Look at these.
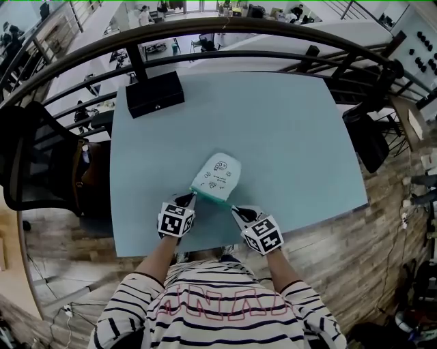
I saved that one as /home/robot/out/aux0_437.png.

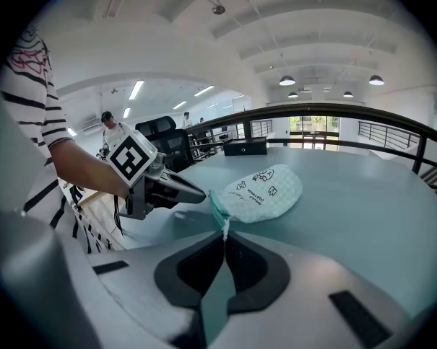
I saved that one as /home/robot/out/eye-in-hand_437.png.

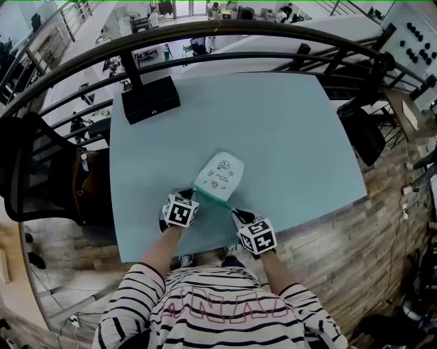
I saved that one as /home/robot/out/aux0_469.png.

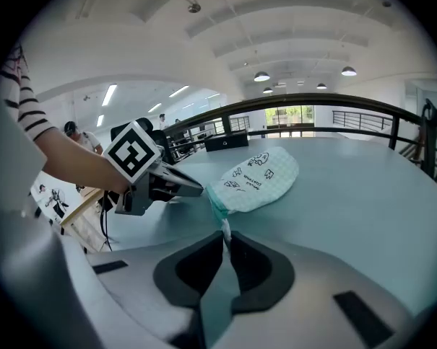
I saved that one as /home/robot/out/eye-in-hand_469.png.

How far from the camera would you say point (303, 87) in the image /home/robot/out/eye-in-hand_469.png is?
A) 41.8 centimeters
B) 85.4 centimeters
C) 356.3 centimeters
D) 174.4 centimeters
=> C
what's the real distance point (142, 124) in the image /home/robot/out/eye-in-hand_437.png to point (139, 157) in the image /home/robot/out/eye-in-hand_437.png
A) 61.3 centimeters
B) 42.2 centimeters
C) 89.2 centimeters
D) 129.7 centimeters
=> C
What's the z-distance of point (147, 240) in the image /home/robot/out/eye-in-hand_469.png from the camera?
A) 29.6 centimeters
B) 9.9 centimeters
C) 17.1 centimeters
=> C
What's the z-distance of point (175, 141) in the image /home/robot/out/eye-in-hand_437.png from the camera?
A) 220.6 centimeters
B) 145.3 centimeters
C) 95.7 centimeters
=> C
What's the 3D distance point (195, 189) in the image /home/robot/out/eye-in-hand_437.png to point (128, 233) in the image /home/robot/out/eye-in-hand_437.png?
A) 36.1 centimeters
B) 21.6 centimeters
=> B
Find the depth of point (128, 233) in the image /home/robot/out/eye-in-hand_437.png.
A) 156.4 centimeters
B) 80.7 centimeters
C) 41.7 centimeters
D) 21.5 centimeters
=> D
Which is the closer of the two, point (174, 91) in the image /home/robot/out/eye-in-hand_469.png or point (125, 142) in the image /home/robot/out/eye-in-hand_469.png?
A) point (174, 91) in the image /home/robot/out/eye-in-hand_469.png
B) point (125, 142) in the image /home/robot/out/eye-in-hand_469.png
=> B
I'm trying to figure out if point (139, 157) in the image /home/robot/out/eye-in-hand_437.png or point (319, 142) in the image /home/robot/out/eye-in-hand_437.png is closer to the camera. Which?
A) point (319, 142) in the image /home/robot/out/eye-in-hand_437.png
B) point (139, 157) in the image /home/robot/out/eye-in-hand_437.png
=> B
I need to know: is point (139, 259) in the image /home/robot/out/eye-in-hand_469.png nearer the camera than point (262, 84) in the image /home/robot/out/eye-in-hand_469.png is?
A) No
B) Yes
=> B
